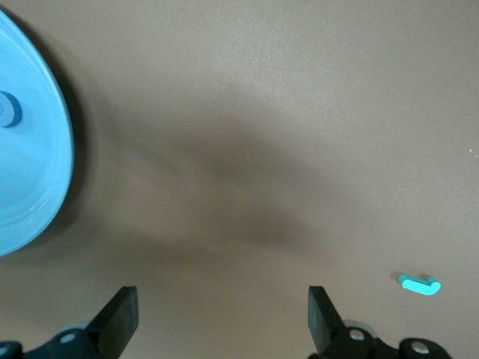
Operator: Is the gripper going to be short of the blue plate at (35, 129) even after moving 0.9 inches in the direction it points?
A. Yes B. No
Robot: A
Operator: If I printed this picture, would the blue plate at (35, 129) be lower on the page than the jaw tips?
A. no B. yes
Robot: A
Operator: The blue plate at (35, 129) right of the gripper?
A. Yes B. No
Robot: B
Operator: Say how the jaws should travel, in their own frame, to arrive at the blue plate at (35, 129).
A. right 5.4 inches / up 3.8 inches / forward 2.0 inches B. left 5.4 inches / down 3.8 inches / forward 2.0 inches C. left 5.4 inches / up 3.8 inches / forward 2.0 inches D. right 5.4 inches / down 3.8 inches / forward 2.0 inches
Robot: C
